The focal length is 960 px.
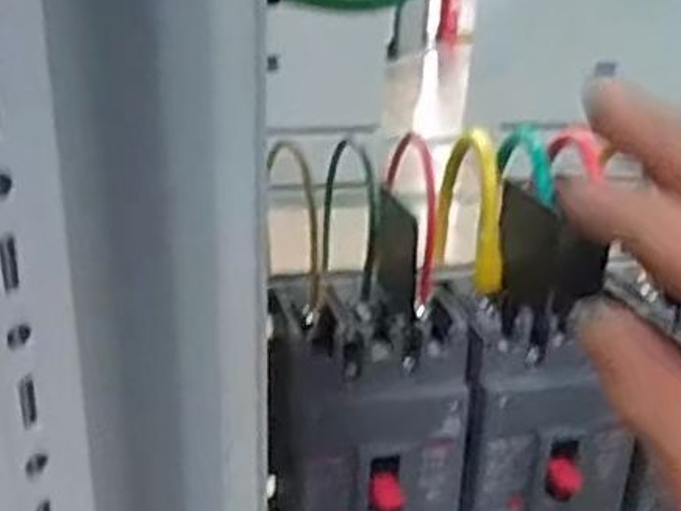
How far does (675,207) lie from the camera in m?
0.249

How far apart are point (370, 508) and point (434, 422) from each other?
0.157 ft

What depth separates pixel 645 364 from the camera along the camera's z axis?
0.267m

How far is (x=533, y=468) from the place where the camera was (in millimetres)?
422

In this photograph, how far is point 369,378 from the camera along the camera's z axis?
0.404m

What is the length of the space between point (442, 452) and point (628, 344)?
159mm

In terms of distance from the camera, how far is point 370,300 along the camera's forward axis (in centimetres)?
42.7

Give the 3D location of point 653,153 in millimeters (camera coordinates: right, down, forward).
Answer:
(85, -27, 269)

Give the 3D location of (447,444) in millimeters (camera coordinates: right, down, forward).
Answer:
(46, 82, 411)

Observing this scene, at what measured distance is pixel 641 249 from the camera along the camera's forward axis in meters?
0.251

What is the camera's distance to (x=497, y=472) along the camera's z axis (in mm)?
422

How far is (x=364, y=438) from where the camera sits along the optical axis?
0.400 metres

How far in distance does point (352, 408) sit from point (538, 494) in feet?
0.323

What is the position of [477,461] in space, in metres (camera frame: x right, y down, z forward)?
(0.060, 0.091, 0.418)

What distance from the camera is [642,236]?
24.9 cm
